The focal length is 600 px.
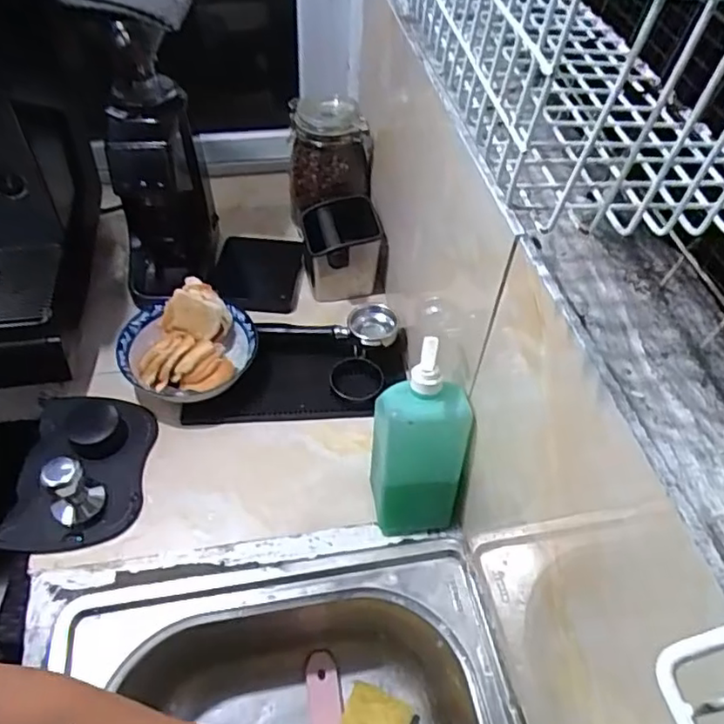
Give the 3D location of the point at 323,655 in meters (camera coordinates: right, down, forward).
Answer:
(-0.045, 0.343, 0.702)

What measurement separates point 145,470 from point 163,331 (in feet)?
0.610

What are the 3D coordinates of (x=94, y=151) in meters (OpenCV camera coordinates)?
(-0.469, -0.370, 1.050)

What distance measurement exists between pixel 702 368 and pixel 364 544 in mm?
406

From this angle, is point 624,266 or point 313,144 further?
point 313,144

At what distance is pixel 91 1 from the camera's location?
0.688 m

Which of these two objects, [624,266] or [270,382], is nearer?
[624,266]

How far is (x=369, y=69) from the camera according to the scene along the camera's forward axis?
3.297 ft

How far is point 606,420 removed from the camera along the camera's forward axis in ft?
1.657

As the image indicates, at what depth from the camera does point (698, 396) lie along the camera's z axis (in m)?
0.361

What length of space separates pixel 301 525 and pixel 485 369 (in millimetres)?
281

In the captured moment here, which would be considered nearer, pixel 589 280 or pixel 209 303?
pixel 589 280

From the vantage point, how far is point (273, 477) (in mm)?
730

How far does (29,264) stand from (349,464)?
53.8cm

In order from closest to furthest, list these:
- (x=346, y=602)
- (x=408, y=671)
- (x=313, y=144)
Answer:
(x=346, y=602) → (x=408, y=671) → (x=313, y=144)

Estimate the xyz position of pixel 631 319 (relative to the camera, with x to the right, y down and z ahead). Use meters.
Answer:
(0.176, -0.028, 0.398)

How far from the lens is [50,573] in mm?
626

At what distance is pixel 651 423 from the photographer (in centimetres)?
34.6

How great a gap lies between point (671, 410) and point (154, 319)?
651 millimetres

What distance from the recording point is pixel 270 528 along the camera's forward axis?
0.689 m

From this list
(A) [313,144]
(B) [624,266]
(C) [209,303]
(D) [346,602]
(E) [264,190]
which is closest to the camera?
(B) [624,266]

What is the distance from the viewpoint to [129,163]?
0.781m

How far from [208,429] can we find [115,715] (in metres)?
0.416
